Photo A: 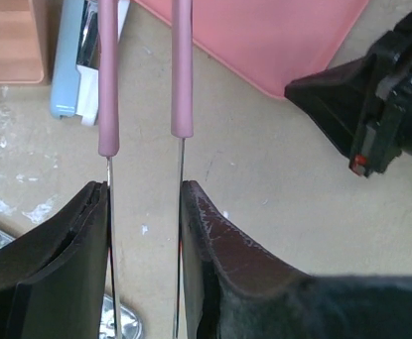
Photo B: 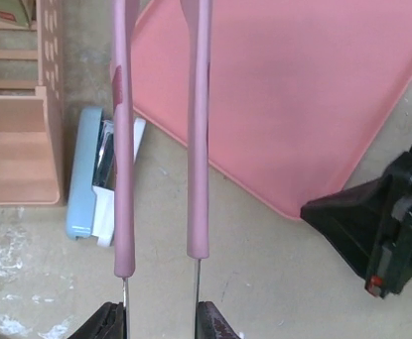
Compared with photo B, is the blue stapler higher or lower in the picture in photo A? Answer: Higher.
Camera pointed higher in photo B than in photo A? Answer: Yes.
